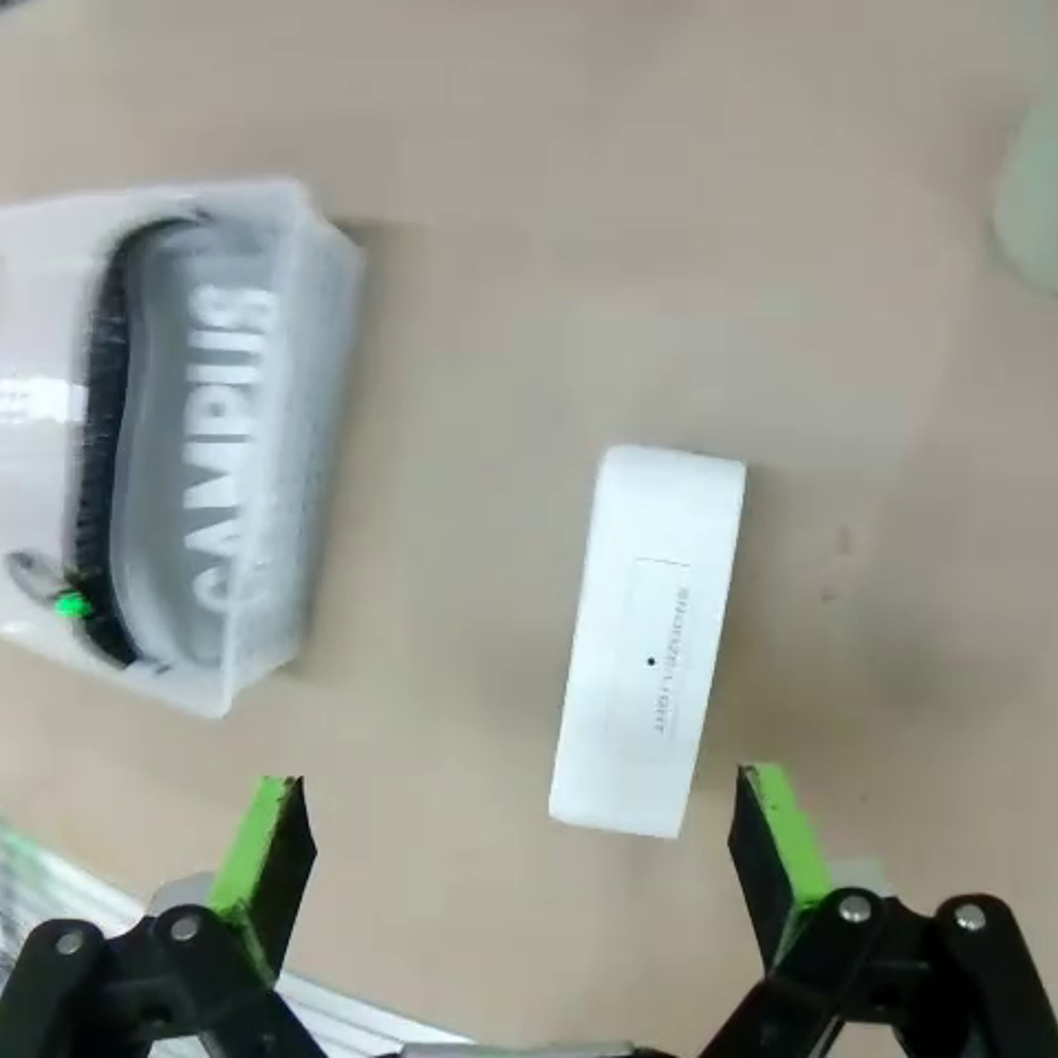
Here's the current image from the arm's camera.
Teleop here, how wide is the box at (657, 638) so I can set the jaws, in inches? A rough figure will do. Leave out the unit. 2
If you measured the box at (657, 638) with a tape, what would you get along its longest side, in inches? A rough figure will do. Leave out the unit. 5
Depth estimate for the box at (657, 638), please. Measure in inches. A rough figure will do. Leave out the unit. 10
